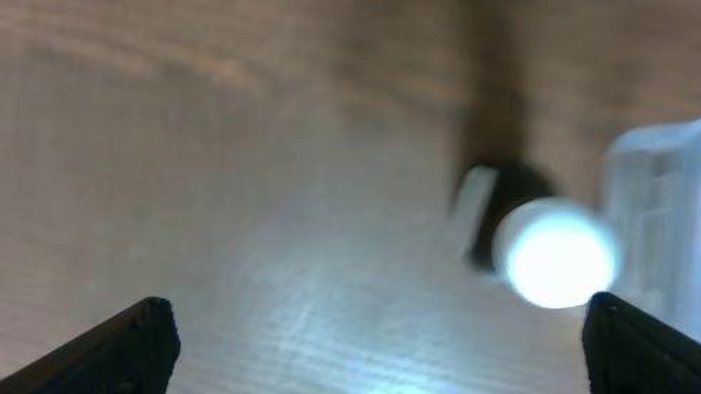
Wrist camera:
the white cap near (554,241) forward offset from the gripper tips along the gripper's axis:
3.7 cm.
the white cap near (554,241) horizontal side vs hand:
Right.
